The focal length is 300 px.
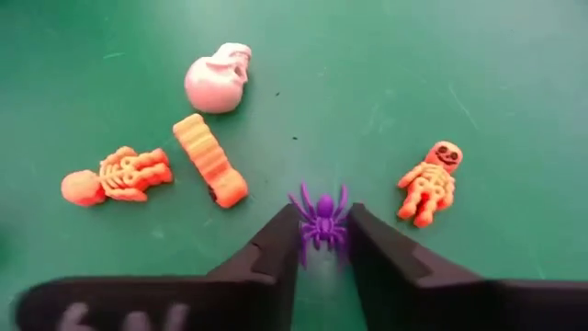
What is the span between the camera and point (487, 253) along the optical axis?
106mm

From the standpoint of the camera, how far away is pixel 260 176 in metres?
0.119

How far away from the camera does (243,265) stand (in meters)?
0.062

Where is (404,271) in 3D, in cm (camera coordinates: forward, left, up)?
(6.2, -2.2, -2.2)

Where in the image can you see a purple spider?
(321, 219)

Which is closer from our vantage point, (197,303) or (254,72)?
(197,303)

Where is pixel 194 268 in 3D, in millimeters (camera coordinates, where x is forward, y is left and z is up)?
(105, 36, -36)

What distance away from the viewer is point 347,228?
0.102m

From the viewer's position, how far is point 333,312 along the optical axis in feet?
0.338

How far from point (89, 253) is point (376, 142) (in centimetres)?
11.6

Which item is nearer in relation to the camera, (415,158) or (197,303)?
(197,303)

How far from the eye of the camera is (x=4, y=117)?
0.123 metres

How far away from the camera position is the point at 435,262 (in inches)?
2.54

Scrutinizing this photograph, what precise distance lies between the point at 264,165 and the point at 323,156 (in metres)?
0.025

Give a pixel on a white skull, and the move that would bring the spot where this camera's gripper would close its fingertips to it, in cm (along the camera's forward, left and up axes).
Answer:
(219,77), offset (0.5, 4.0, 5.3)

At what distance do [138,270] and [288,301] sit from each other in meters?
0.061

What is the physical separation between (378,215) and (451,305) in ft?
0.220

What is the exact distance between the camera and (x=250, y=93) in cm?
12.8
